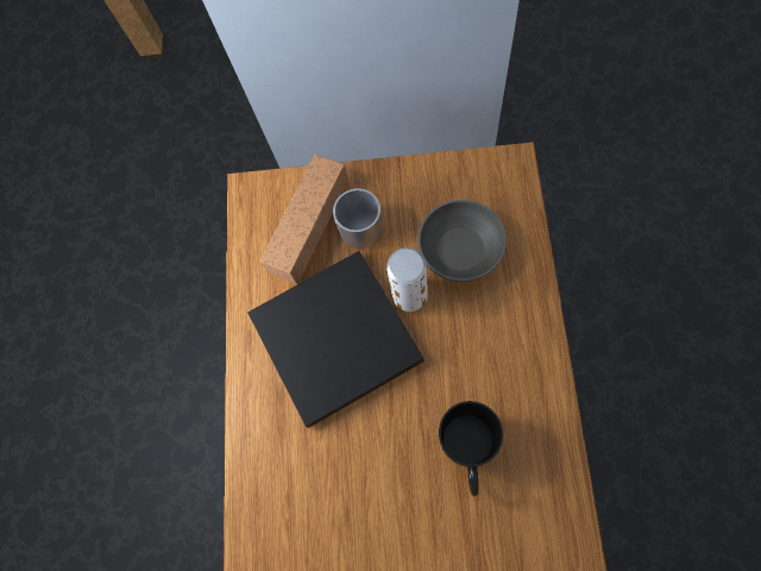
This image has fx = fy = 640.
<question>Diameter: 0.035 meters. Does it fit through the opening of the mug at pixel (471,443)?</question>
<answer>Yes</answer>
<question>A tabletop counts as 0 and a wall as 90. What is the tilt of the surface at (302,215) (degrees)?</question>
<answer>0</answer>
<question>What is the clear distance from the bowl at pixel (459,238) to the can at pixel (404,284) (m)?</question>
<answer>0.016</answer>
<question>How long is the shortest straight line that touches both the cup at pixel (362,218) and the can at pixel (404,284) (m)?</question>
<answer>0.075</answer>
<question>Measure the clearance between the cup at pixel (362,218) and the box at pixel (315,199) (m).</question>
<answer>0.020</answer>
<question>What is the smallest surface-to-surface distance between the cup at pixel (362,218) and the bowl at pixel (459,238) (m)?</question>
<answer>0.060</answer>
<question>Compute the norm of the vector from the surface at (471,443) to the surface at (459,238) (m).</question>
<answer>0.312</answer>
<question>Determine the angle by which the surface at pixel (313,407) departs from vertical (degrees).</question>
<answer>90</answer>
